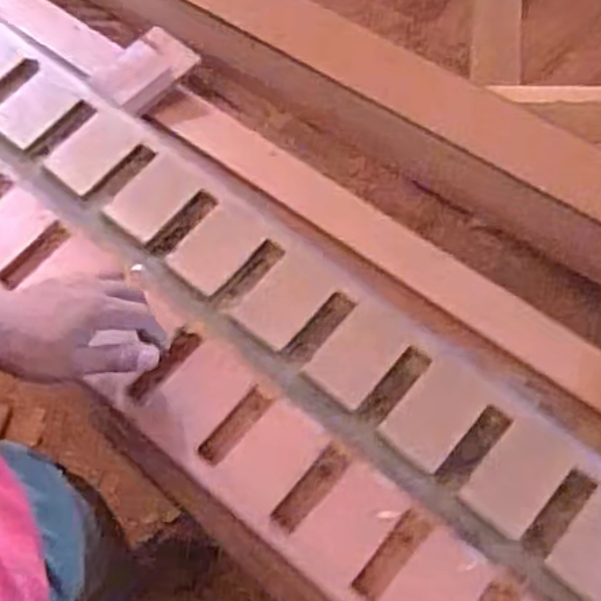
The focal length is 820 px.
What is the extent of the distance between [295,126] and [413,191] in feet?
0.546

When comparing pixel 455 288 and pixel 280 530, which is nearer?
pixel 280 530

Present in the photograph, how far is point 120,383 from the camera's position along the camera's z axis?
70.2 centimetres

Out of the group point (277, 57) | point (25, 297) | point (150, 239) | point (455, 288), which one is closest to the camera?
point (25, 297)

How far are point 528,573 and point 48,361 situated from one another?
41.2 centimetres

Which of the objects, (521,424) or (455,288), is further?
(455,288)

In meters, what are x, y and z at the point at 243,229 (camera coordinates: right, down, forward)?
(-0.055, -0.067, 0.775)

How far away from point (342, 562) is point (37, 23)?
2.515 ft

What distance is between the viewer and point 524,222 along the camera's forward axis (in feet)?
3.151

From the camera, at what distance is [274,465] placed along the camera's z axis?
685 millimetres

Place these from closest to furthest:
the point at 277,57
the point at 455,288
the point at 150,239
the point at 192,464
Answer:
the point at 192,464 → the point at 150,239 → the point at 455,288 → the point at 277,57

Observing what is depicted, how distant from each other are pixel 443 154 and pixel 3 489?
0.671 m

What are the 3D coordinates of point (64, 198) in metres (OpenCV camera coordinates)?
(-0.232, -0.100, 0.790)

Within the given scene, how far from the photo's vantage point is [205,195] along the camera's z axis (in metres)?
0.785

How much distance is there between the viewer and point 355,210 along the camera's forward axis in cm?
93.5

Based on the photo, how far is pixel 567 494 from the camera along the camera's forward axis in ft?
2.254

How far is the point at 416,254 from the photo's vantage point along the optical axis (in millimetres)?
920

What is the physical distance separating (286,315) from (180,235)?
0.427 ft

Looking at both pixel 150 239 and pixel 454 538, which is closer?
pixel 454 538

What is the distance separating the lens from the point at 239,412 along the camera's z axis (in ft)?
2.307

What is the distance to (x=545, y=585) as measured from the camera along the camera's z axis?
2.163 ft

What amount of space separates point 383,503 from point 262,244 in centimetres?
26.3

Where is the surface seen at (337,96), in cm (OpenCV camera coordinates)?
(4.2, -24.5, 99.6)
